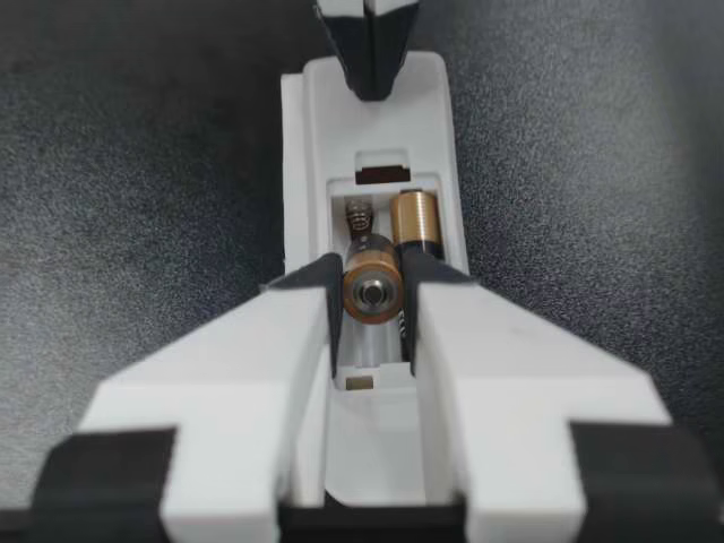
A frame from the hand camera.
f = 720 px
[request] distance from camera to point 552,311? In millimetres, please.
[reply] 214 mm
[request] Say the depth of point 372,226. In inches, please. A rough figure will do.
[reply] 8 in
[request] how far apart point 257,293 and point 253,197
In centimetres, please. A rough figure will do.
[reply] 3 cm
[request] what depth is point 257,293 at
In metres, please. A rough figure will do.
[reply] 0.22 m
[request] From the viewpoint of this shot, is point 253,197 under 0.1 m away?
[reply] Nope
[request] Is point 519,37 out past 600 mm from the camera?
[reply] Nope
